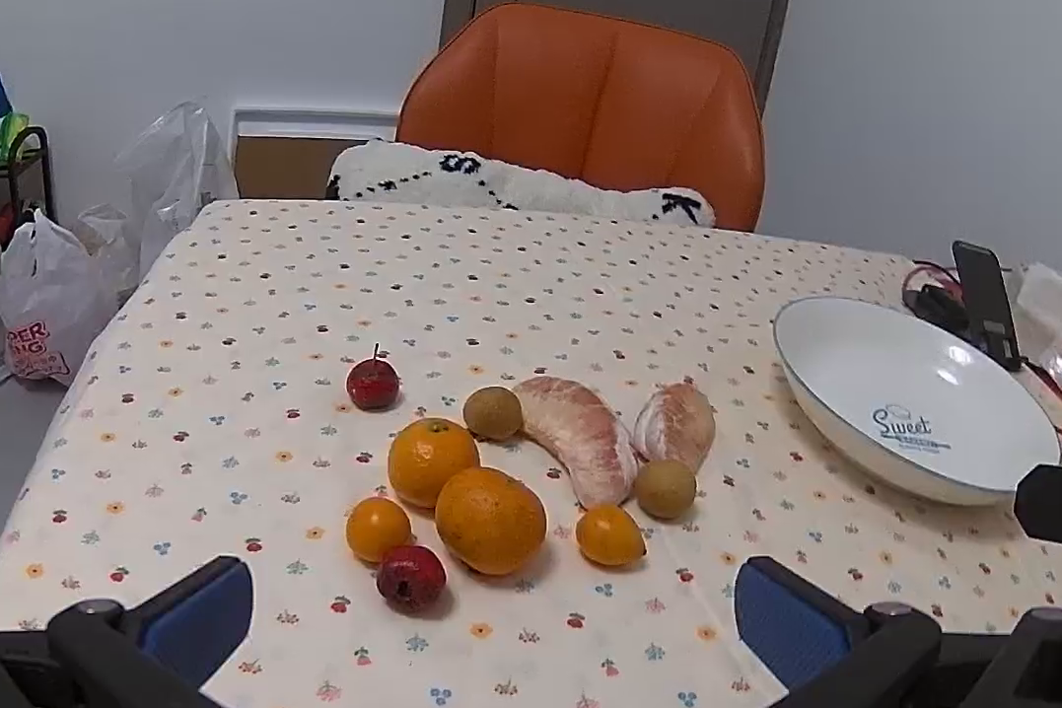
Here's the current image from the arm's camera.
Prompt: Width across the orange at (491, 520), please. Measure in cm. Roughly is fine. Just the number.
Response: 4

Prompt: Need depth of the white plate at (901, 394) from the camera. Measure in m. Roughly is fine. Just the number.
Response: 0.44

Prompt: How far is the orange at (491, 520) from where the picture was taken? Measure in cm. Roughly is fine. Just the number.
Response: 27

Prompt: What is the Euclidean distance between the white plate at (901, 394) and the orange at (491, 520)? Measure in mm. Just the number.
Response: 327

